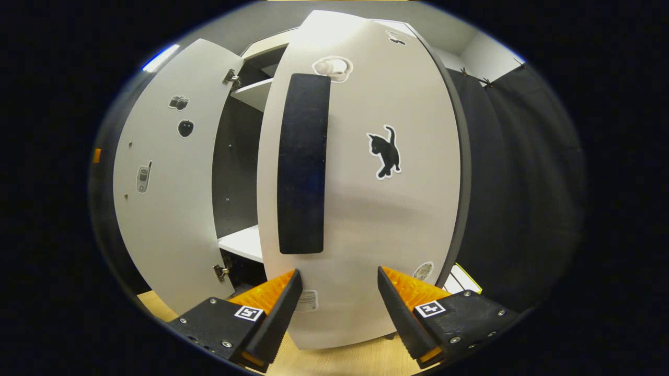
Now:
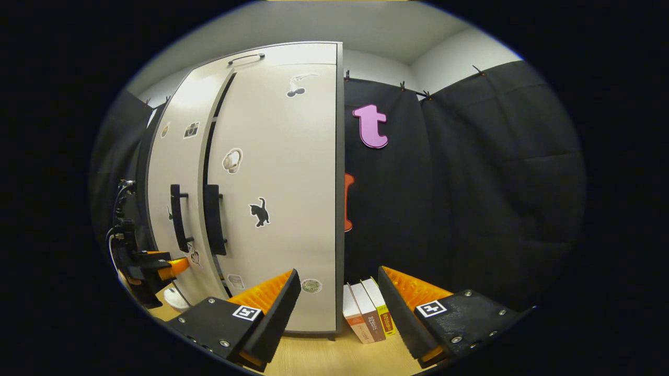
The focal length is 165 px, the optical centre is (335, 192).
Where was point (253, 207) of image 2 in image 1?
[369, 147]
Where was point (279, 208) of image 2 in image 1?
[415, 152]
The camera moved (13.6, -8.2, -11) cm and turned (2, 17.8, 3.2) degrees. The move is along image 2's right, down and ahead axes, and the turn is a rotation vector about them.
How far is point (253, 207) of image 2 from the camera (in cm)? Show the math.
Match in image 1: (369, 147)
Lens distortion: too large to triangulate
Estimated depth ≈ 28.8 cm
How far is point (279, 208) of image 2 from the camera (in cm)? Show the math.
Match in image 1: (415, 152)
Lens distortion: too large to triangulate
Estimated depth ≈ 29.5 cm
